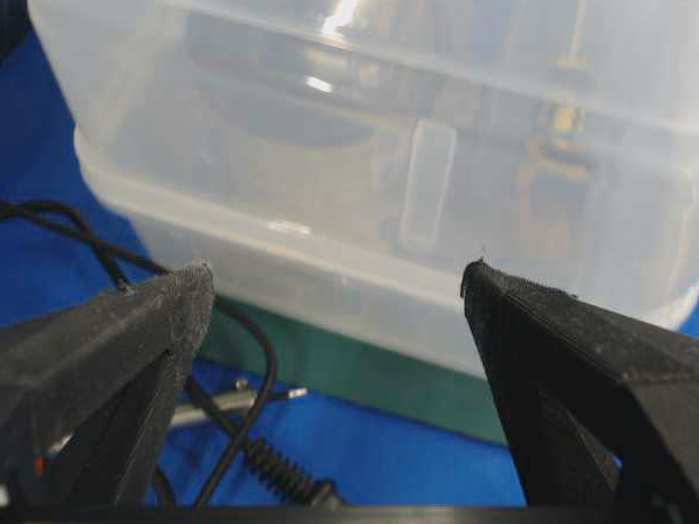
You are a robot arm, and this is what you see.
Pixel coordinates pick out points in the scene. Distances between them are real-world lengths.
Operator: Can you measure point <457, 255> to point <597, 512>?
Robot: 0.118 meters.
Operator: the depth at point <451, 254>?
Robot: 0.207 meters.
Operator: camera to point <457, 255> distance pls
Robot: 0.207 meters.
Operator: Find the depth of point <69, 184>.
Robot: 0.317 meters.
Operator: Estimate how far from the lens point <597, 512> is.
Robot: 0.094 meters.
